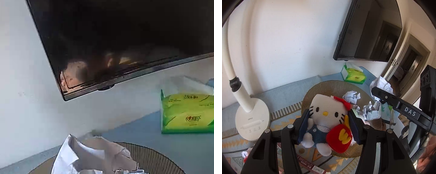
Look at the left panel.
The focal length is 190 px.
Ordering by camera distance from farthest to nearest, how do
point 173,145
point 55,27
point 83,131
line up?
point 83,131 > point 173,145 > point 55,27

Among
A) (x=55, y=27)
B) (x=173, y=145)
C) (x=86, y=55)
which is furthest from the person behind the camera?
(x=173, y=145)

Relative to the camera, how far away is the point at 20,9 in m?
0.281

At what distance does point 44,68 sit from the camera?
0.334 m

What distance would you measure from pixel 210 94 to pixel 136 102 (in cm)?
17.4

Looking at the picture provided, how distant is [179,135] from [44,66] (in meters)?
0.306

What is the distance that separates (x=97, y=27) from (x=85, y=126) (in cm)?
24.1

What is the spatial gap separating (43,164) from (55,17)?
0.225 m

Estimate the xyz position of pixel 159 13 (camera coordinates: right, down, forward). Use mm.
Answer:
(79, -111, 256)

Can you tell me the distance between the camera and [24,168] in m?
0.355

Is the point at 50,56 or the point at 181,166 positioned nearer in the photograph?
the point at 50,56

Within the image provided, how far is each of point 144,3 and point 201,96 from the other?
23.6 cm

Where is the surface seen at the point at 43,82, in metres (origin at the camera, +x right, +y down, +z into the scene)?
(-0.119, -0.011, 0.343)

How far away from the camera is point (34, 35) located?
30.7cm

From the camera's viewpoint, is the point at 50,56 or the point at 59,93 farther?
the point at 59,93

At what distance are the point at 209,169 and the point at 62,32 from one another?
32.3cm

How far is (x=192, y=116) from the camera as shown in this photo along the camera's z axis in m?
0.348

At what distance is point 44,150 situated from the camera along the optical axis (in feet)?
1.289

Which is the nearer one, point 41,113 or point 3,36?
point 3,36

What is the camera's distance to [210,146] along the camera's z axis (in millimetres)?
324

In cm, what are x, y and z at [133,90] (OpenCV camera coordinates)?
(5.9, 0.7, 41.6)

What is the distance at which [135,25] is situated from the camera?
9.91 inches

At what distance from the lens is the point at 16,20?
0.938 ft
